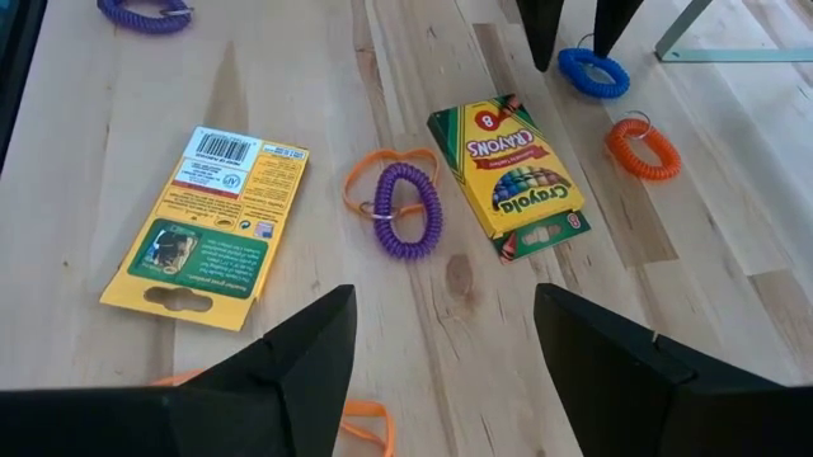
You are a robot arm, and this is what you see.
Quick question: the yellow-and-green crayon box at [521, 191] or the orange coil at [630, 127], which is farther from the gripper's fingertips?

The orange coil

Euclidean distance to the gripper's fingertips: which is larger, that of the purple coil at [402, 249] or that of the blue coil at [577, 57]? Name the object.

The blue coil

